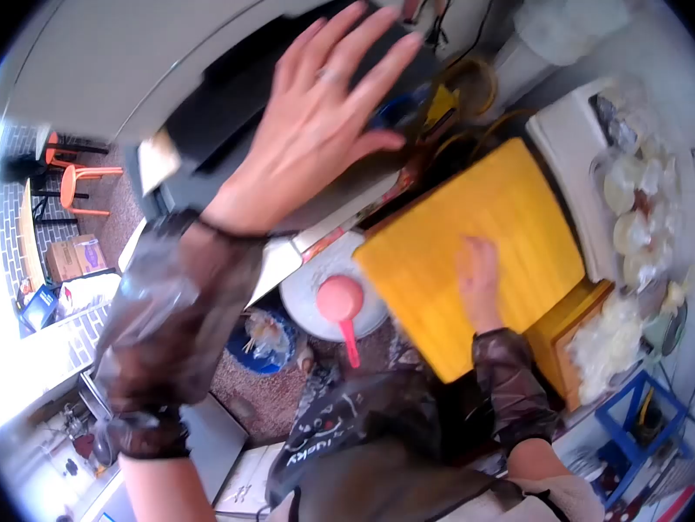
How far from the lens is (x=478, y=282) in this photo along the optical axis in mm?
369

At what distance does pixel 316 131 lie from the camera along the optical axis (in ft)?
0.528

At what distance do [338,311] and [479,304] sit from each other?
53.3 cm

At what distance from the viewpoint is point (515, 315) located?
488 mm

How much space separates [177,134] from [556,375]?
3.122ft

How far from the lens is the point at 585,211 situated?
1.384 feet

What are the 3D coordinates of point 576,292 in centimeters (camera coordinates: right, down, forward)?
(62.4, 8.2, 52.6)

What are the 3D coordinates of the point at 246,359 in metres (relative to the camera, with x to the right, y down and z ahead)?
(-0.432, 0.416, 1.025)

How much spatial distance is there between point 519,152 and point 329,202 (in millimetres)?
457

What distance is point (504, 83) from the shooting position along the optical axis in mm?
457

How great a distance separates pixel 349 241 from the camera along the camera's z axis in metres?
0.866

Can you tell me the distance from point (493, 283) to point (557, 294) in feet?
0.867

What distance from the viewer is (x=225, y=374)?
1.374m

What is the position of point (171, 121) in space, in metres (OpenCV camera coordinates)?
(-0.183, -0.144, 0.203)

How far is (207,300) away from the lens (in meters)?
0.192

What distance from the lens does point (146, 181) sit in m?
0.226

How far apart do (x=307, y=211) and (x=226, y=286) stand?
461mm

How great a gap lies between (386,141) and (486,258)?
255mm
